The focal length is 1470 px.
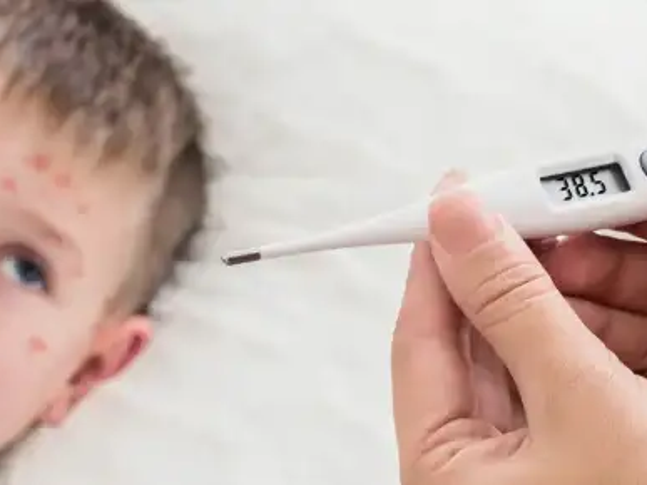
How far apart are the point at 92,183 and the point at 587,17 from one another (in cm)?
32

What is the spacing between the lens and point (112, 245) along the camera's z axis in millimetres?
804

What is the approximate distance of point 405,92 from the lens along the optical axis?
882 millimetres

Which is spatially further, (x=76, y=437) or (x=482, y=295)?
(x=76, y=437)

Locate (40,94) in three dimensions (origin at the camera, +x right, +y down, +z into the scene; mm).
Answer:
(-154, -81, 795)

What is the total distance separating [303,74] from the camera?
89 cm

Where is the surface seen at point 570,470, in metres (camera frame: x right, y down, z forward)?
(0.09, 0.08, 0.54)

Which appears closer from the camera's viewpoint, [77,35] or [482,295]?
[482,295]

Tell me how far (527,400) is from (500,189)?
10 centimetres

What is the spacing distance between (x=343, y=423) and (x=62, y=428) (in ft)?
0.52

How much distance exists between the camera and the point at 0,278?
78 centimetres

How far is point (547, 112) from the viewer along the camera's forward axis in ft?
2.86

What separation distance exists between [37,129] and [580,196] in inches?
12.3

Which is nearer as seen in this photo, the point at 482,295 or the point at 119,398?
the point at 482,295

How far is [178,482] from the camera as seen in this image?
2.65 ft

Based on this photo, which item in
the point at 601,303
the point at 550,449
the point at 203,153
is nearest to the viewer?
the point at 550,449

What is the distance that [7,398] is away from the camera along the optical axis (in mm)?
790

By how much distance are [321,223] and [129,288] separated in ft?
0.39

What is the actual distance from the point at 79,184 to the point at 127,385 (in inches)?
5.1

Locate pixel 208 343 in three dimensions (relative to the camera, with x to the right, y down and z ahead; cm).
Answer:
(-7, 6, 85)

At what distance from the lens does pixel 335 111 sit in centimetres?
88

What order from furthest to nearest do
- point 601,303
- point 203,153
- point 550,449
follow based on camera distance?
1. point 203,153
2. point 601,303
3. point 550,449

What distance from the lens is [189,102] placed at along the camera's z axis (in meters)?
0.87
